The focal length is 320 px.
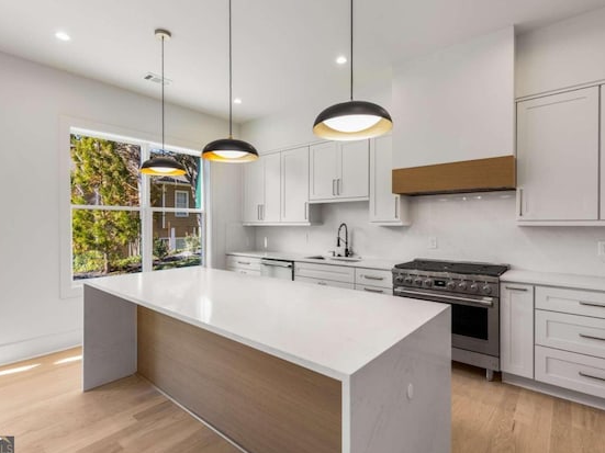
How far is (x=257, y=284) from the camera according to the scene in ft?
7.27

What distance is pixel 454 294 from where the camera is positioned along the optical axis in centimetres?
282

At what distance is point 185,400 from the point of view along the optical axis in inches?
89.7

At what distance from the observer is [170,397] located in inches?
94.4

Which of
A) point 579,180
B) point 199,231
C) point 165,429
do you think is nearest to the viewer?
point 165,429

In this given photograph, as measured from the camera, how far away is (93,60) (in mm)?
3084

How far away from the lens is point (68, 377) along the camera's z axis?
8.90ft

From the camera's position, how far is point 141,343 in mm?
2728

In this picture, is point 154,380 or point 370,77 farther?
point 370,77

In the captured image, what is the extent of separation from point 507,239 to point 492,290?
0.69m

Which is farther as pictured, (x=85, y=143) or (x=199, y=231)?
(x=199, y=231)

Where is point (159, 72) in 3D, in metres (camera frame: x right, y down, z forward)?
(-1.52, -1.64, 3.36)

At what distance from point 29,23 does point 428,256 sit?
416 centimetres

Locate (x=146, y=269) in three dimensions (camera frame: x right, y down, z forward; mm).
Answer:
(-2000, 548, 4054)

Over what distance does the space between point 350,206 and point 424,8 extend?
2.26 metres

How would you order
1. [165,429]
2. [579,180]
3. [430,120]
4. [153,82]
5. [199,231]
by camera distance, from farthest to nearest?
[199,231]
[153,82]
[430,120]
[579,180]
[165,429]

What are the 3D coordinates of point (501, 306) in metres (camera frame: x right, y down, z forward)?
(1.60, 0.65, 2.62)

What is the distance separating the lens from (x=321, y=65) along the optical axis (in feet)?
10.6

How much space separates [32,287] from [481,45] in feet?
15.5

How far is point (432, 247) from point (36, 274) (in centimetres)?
408

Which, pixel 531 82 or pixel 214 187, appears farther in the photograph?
pixel 214 187

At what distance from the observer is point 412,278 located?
301cm

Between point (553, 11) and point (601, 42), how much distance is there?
0.42 metres
